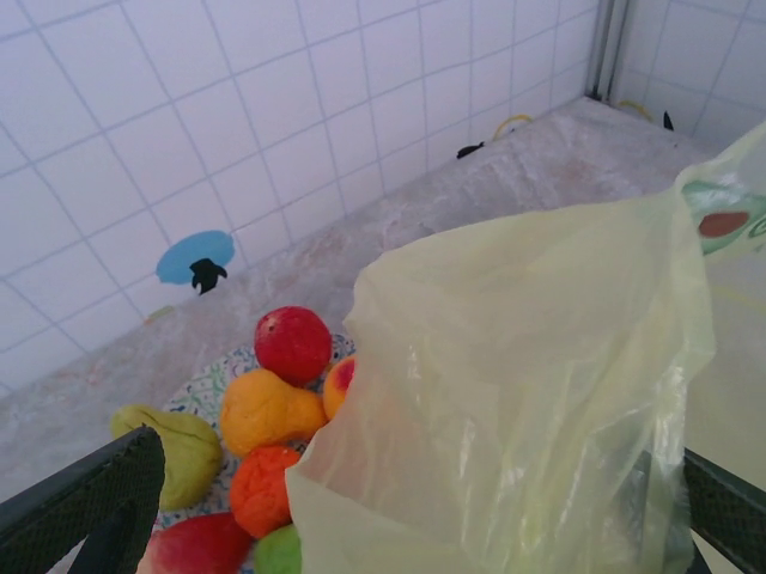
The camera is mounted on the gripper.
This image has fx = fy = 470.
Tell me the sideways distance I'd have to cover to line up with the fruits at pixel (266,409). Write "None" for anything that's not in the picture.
8.6 centimeters to the left
